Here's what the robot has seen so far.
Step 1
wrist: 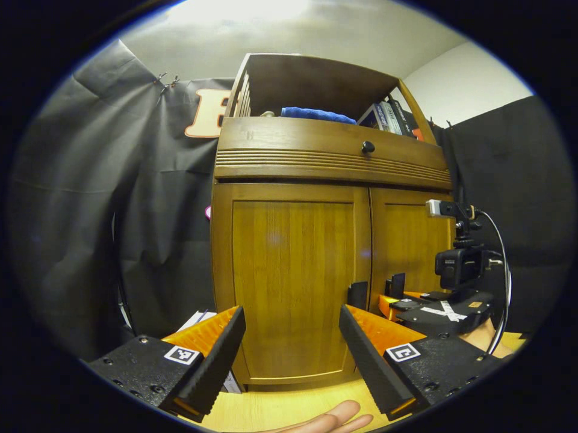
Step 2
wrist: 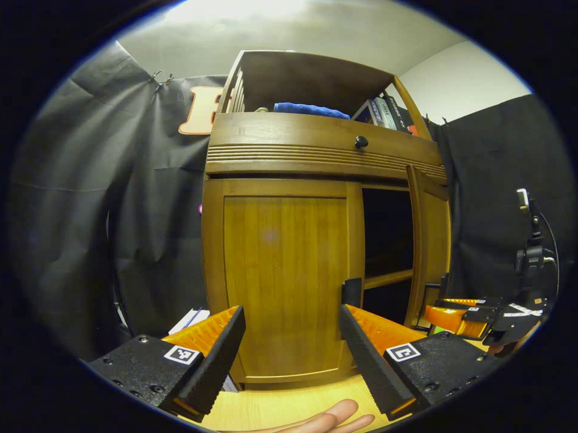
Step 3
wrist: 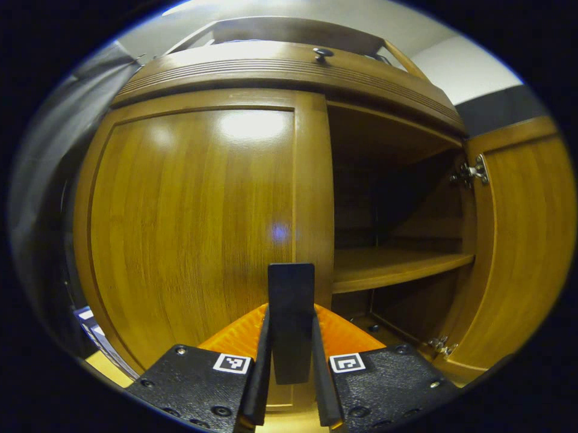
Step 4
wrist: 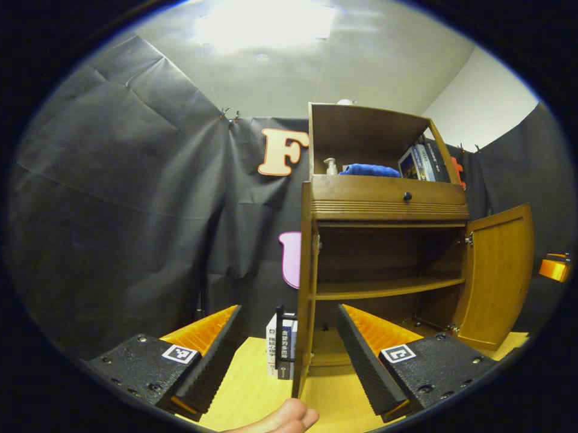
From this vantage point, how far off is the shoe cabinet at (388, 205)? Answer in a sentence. The shoe cabinet at (388, 205) lies at roughly 44.3 centimetres from the camera.
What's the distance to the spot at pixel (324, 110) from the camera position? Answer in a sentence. Relative to the camera, the spot at pixel (324, 110) sits at a depth of 62.8 centimetres.
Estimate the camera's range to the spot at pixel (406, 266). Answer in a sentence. Relative to the camera, the spot at pixel (406, 266) sits at a depth of 70.1 centimetres.
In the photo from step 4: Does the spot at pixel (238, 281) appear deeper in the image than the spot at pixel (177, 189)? yes
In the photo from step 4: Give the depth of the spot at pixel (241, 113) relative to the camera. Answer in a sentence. As far as I can tell, the spot at pixel (241, 113) is 103.1 centimetres from the camera.
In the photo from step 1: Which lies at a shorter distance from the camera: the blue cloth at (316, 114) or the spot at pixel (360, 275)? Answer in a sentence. Of the two, the blue cloth at (316, 114) and the spot at pixel (360, 275), the one nearest the camera is the spot at pixel (360, 275).
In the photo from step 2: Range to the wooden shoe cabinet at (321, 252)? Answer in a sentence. Measured from the camera, the wooden shoe cabinet at (321, 252) is 29.5 centimetres away.
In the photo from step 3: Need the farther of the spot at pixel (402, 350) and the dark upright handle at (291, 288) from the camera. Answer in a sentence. Checking the spot at pixel (402, 350) against the dark upright handle at (291, 288), the farther from the camera turns out to be the dark upright handle at (291, 288).
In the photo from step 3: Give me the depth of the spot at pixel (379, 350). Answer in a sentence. The spot at pixel (379, 350) sits 6.0 centimetres from the camera.
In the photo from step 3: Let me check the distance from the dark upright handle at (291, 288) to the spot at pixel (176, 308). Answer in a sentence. As the crow flies, the dark upright handle at (291, 288) to the spot at pixel (176, 308) is 10.3 centimetres.
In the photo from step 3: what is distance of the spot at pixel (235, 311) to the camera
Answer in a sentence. The depth of the spot at pixel (235, 311) is 13.1 centimetres.
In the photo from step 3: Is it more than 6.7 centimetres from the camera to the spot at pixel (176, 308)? yes
